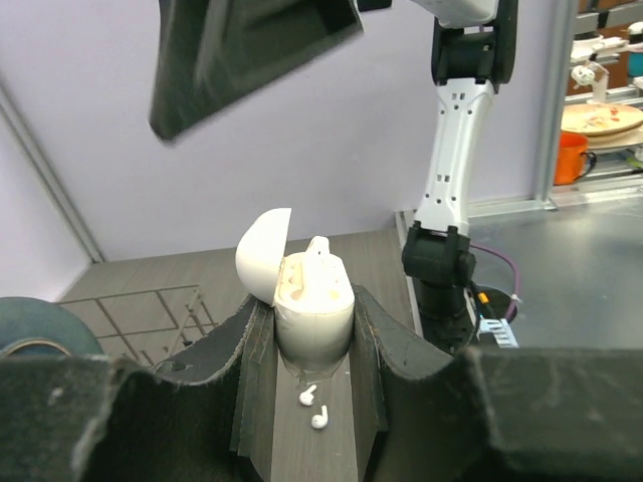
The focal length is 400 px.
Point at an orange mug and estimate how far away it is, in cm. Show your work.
Position in the image: (575, 156)
Edges: (573, 182), (580, 134)
Size in pixels = sqrt((580 - 573)**2 + (182 - 134)**2) = 49 px
Actual size ~ 9.6 cm
Depth = focal length * actual size / size in pixels = 400 * 9.6 / 49 = 78.4 cm
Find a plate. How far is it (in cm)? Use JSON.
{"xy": [588, 119], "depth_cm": 92.4}
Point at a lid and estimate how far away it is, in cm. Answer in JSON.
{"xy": [262, 245], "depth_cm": 12.0}
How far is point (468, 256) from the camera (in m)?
0.493
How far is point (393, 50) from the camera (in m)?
0.673
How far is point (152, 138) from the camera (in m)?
0.787
